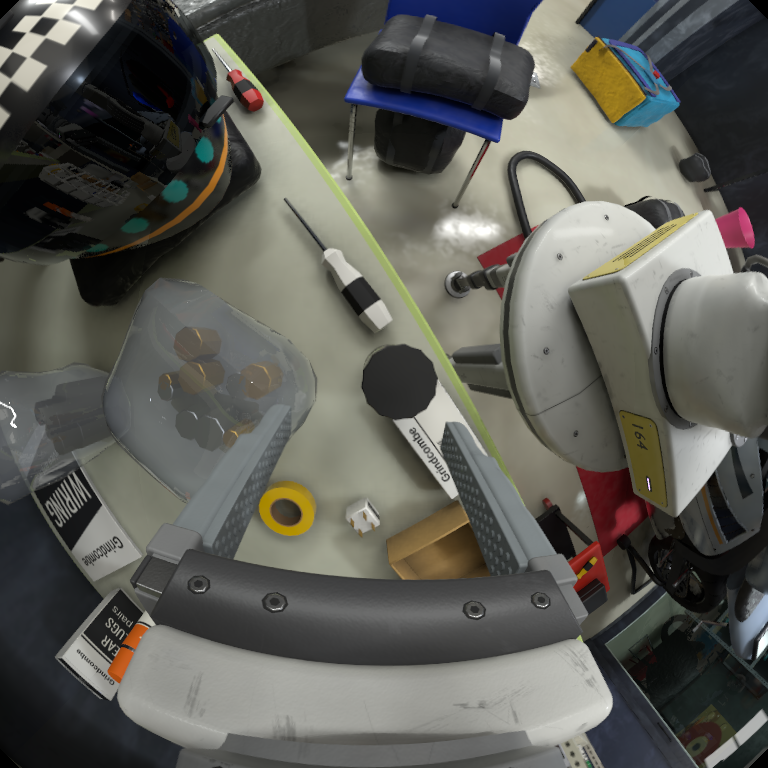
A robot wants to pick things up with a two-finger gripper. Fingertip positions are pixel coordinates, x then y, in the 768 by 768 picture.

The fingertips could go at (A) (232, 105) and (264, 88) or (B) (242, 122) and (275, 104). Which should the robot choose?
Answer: A

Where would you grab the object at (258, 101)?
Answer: [[229, 101], [261, 84]]

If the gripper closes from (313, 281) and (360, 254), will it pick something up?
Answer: Yes

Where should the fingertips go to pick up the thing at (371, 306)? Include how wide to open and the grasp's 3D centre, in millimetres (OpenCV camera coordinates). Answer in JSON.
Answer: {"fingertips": [[314, 273], [349, 248]], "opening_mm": 44, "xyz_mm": [-53, -125, 305]}

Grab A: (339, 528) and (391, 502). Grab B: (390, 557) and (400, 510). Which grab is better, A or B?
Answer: A

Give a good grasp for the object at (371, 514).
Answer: [[344, 522], [381, 503]]

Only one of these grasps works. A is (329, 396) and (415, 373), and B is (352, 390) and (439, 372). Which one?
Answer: B

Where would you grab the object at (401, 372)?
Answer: [[360, 409], [430, 347]]

